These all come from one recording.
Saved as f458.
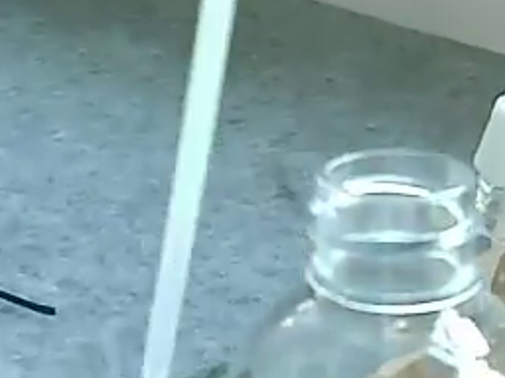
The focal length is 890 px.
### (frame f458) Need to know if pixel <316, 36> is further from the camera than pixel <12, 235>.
Yes.

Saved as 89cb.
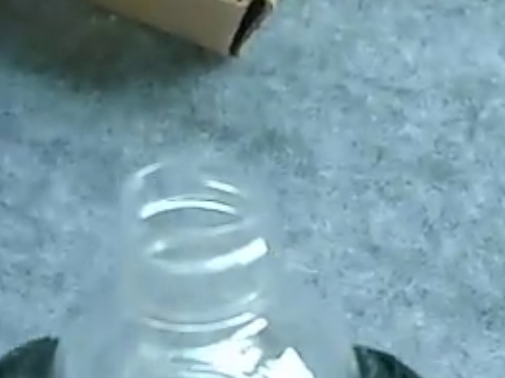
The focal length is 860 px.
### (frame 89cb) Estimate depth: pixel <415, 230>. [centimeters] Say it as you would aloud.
Twenty-three centimetres.

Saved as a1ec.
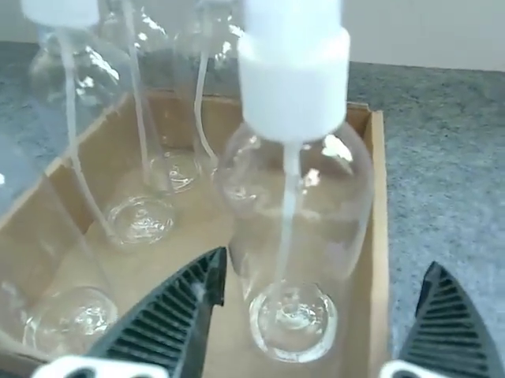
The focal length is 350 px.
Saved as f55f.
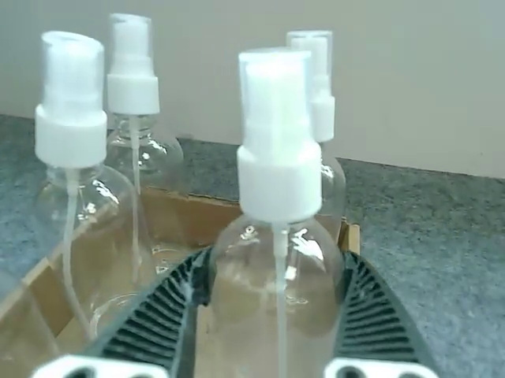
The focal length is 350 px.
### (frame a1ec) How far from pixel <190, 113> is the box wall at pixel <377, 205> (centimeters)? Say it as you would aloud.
Thirteen centimetres.

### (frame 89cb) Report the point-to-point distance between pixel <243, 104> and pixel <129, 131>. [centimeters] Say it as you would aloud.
Three centimetres.

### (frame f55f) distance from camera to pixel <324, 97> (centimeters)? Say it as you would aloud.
Fourteen centimetres.

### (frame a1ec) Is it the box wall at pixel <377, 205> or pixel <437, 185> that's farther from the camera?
Pixel <437, 185>.

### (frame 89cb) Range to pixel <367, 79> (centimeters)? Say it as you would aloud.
Twenty-three centimetres.

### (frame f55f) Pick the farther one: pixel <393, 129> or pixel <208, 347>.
Pixel <393, 129>.

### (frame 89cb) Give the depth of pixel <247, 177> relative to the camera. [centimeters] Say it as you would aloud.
Twenty-two centimetres.

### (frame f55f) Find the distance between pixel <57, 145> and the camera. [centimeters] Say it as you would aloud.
Twelve centimetres.

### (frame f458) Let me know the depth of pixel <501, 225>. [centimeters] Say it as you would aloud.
Twenty centimetres.

